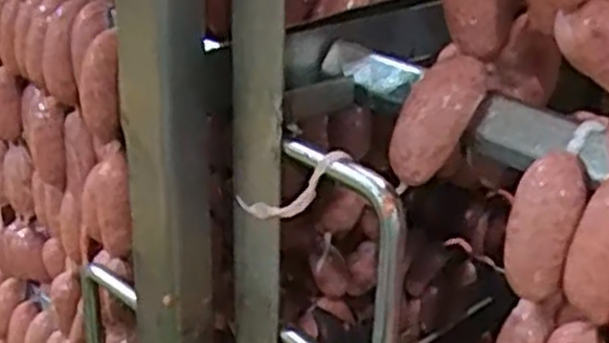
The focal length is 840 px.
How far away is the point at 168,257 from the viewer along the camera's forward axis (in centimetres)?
50.0

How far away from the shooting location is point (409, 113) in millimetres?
411

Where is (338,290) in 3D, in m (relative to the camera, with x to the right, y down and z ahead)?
(0.030, 0.108, 0.774)

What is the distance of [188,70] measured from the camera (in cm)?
46.4

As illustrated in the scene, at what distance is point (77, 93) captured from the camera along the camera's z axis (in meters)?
0.58

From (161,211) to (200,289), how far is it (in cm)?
5.5

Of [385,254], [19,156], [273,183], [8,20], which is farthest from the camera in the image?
[19,156]

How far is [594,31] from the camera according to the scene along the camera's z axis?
1.078 feet

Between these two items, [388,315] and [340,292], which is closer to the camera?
[388,315]

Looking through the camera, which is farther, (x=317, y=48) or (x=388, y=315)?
(x=317, y=48)

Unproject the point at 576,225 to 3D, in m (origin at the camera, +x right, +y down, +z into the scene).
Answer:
(0.113, 0.022, 0.366)

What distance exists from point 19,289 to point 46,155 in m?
0.23

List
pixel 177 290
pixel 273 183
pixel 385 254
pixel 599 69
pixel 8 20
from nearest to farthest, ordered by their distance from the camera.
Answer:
pixel 599 69
pixel 385 254
pixel 273 183
pixel 177 290
pixel 8 20

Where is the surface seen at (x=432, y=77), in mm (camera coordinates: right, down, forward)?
(61, -45, 409)

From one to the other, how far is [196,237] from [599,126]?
22.7 cm

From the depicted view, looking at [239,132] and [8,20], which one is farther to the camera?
[8,20]

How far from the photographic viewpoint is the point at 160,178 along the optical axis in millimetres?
467

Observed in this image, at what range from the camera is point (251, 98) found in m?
0.44

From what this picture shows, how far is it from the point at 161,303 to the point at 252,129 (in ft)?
0.45

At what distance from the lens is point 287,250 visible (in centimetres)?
75.9

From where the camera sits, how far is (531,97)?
1.409 ft

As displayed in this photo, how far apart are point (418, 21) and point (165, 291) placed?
232mm

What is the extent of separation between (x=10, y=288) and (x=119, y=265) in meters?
0.25
